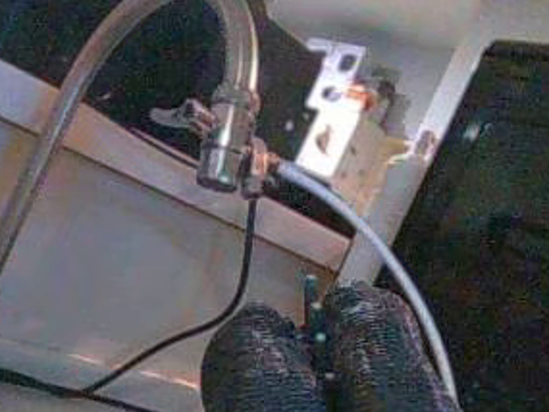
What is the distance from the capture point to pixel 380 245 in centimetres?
50.4

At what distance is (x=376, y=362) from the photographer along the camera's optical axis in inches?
2.93

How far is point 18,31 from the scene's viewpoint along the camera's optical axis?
62.2cm

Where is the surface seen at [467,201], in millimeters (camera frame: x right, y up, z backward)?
(163, 2, -665)

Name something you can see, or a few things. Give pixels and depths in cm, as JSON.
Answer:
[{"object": "tap", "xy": [232, 124], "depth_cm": 41.9}]

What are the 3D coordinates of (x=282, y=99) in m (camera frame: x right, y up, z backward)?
(0.007, 0.098, -0.743)

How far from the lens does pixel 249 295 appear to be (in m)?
0.761

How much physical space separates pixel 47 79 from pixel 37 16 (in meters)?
0.050

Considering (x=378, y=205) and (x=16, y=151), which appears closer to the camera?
(x=16, y=151)

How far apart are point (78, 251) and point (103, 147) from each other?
0.297 feet

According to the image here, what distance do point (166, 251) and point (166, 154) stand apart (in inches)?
3.73

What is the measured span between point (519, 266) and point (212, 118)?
0.314 meters

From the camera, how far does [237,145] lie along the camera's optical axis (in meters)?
0.418

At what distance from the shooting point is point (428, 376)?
0.246 feet

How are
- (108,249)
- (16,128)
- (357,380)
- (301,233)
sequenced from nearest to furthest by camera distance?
1. (357,380)
2. (16,128)
3. (108,249)
4. (301,233)

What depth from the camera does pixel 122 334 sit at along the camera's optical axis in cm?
67.1

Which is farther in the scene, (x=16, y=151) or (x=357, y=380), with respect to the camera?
(x=16, y=151)

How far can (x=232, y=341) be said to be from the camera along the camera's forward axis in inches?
3.34
